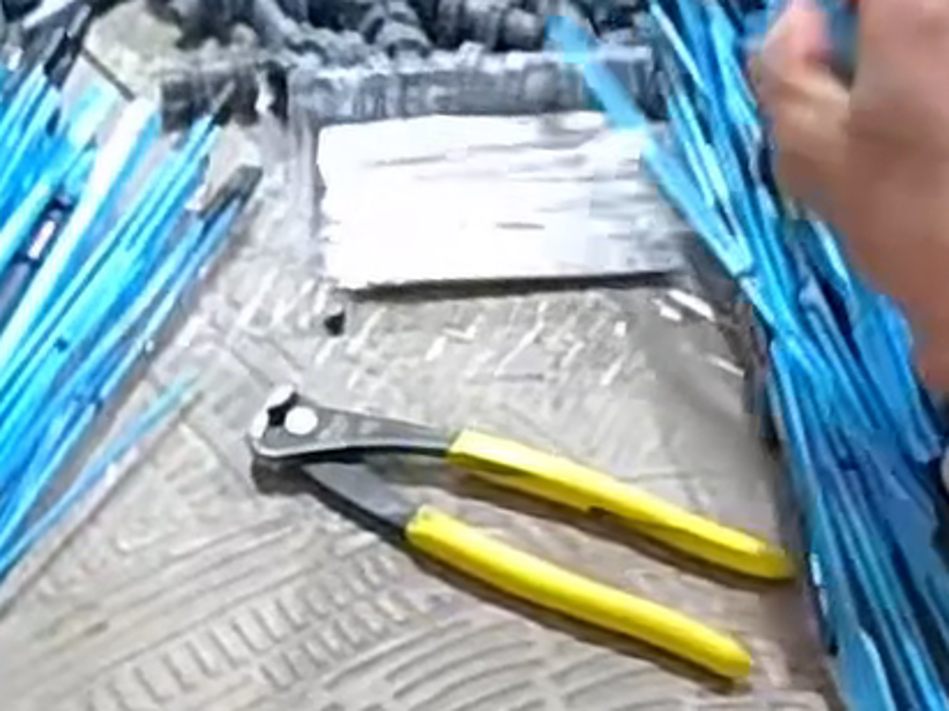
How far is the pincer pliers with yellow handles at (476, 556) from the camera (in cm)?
50.1
